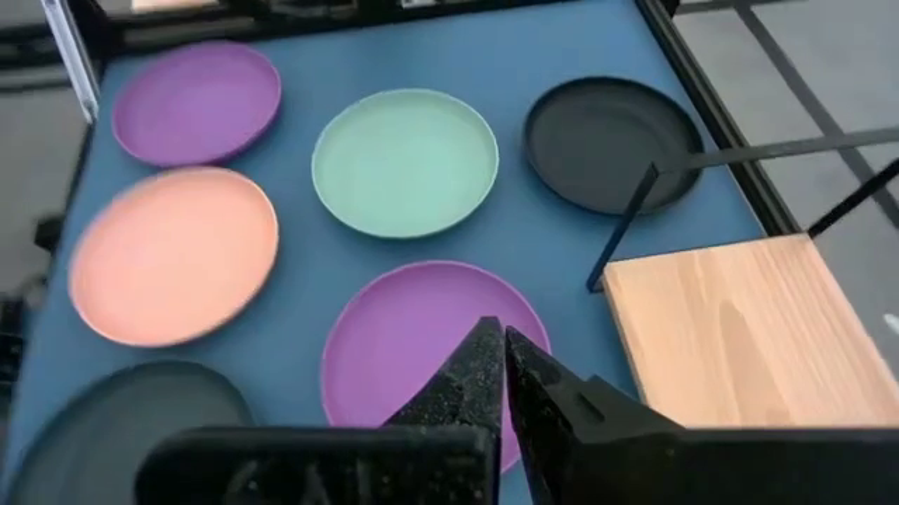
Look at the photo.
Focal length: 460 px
check: width of the pale green plate seen at column 408, row 153 < 0.43 m?
yes
Farther one, the purple plate seen at column 410, row 316 or the pale green plate seen at column 408, row 153? Reply in plain English.
Farther: the pale green plate
What's the distance from my viewpoint to the pink plate seen at column 173, row 260? Reply in plain English.
0.450 m or so.
